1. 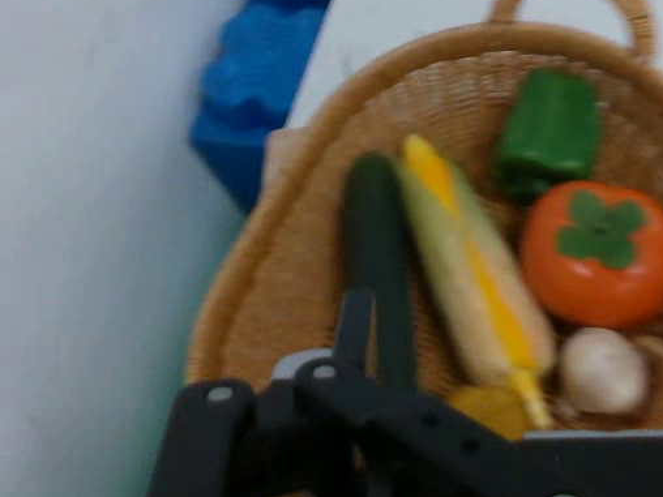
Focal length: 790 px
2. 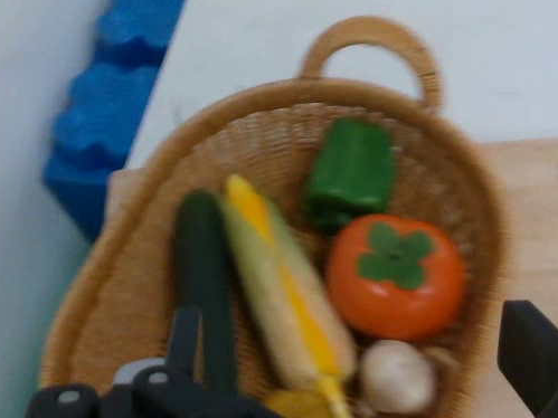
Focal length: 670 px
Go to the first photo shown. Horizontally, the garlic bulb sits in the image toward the right.
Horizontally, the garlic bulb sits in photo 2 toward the right.
